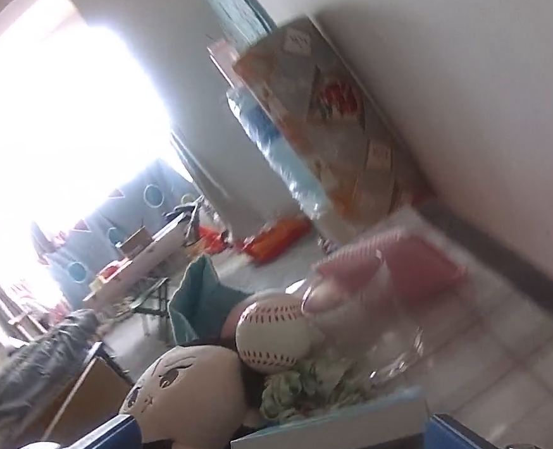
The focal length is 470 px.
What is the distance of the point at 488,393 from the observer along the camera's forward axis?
0.235 meters

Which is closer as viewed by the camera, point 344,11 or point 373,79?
point 344,11

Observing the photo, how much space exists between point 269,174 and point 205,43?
888 millimetres

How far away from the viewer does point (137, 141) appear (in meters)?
3.925

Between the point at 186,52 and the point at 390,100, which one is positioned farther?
the point at 186,52

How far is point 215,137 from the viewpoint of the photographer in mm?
2775

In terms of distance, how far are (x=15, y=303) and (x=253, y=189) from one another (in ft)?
7.040

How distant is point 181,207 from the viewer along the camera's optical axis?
397.7 cm

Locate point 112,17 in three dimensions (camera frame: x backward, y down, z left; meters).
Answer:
(-2.641, -1.324, 1.003)

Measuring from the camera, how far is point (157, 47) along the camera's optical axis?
2679 mm

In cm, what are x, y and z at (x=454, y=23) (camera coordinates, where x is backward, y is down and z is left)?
(-49.1, -24.1, -20.2)

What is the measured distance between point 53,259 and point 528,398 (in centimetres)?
437.1

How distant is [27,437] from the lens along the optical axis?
39.12 inches

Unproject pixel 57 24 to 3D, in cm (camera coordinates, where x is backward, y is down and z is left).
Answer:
(-355.0, -180.5, 185.8)

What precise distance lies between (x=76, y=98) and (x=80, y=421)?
3832mm

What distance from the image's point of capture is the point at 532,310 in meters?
0.275

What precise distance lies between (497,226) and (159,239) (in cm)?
232.5

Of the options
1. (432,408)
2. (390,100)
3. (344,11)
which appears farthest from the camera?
(390,100)

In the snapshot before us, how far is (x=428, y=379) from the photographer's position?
29.0 centimetres

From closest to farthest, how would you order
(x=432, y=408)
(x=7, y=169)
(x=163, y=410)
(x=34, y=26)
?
(x=432, y=408)
(x=163, y=410)
(x=34, y=26)
(x=7, y=169)

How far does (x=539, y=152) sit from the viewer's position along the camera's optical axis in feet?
1.609

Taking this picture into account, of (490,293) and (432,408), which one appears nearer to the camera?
(432,408)

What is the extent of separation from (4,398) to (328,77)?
1.081 metres
